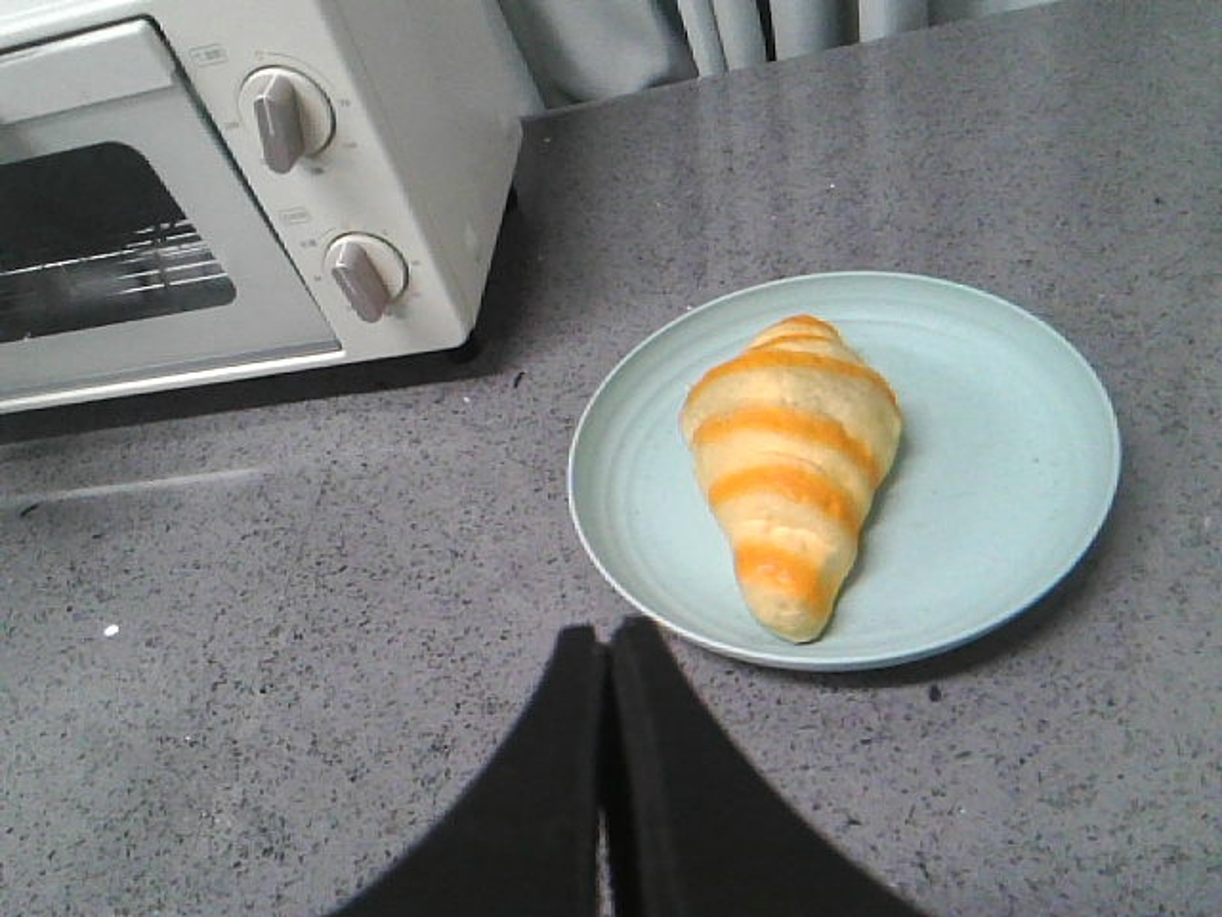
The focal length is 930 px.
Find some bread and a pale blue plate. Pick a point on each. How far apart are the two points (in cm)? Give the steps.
Bread: at (791, 428), depth ≈ 33.5 cm
Pale blue plate: at (999, 491), depth ≈ 34.5 cm
Gap across the image ≈ 8.1 cm
Depth gap = 34.5 - 33.5 = 1.0 cm
Total distance = √(gap across the image² + depth gap²) = √(8.1² + 1.0²) = 8.2 cm
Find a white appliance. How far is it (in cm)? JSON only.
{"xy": [252, 186], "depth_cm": 40.3}
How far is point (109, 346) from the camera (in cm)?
47.5
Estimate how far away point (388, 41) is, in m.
0.404
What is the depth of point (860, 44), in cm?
64.0
